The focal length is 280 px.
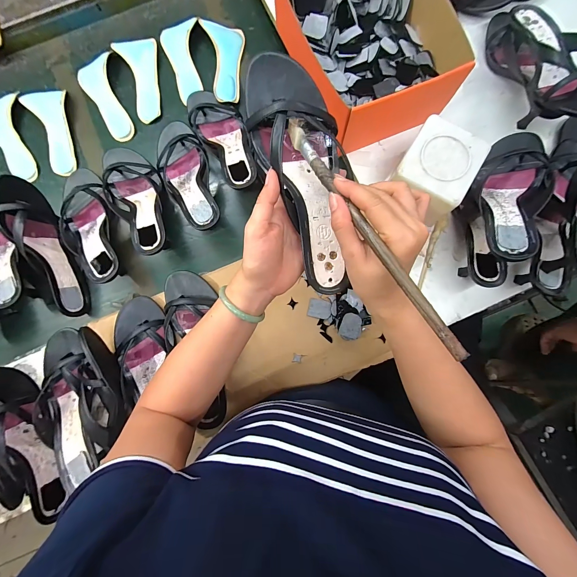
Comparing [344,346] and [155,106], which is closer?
[344,346]

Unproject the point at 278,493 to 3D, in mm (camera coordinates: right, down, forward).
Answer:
(-7, 150, 205)

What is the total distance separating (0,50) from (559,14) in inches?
43.74

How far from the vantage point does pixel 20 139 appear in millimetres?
547

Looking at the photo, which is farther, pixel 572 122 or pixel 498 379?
pixel 498 379

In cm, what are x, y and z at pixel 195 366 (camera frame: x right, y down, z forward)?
(-10.5, 8.8, 31.6)

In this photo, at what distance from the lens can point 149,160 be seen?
52.6 cm

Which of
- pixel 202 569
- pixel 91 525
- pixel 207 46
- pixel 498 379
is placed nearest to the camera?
pixel 202 569

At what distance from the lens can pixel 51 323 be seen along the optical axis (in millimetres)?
504

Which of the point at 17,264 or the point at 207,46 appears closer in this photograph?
the point at 17,264

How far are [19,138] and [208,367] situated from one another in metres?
0.619

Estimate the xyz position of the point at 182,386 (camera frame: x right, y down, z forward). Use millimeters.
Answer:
(-120, 111, 318)

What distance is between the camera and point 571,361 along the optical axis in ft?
2.277

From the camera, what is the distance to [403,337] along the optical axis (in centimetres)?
28.3

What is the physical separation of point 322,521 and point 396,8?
713 mm

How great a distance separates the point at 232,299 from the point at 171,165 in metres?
0.365

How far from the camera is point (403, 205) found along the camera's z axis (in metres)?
0.254

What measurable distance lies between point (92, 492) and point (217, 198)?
1.547ft

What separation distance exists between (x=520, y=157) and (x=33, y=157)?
2.806 feet

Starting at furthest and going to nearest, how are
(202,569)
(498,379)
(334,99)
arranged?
(498,379), (334,99), (202,569)

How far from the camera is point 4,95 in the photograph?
56.5cm

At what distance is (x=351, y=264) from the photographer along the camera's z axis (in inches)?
10.04

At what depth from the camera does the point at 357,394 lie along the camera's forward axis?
456mm
